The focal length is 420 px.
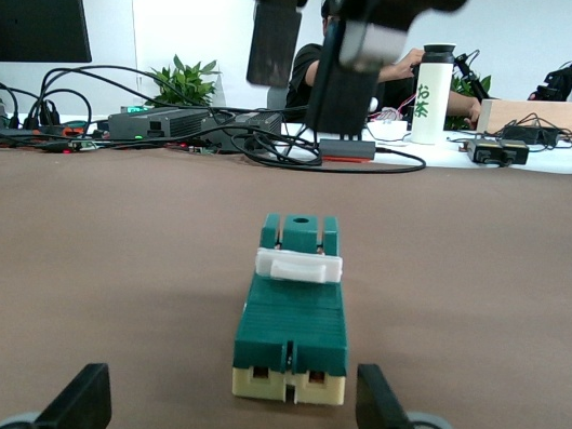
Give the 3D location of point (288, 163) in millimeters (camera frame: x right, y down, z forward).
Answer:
(3, -74, 622)

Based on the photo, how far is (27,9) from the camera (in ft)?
2.554

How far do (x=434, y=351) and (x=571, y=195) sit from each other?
1.395 ft

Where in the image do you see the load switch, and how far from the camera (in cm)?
[292,320], 17.0 cm

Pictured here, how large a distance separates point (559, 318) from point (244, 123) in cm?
58.0

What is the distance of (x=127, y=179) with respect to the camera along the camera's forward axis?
1.678 feet

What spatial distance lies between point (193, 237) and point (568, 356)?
0.254 meters

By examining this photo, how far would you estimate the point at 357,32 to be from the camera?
18.0 cm

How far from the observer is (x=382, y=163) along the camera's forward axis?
0.658 metres

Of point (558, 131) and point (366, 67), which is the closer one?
point (366, 67)

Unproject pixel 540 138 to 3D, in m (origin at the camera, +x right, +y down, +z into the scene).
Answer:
(0.602, -0.179, 1.020)

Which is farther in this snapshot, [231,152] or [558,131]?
[558,131]

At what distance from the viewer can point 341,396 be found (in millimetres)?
160

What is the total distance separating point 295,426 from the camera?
0.153 metres

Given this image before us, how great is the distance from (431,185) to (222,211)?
0.286 meters

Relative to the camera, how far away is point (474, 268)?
300 mm

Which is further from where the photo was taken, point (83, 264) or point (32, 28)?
point (32, 28)

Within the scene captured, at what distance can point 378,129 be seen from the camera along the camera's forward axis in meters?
1.074
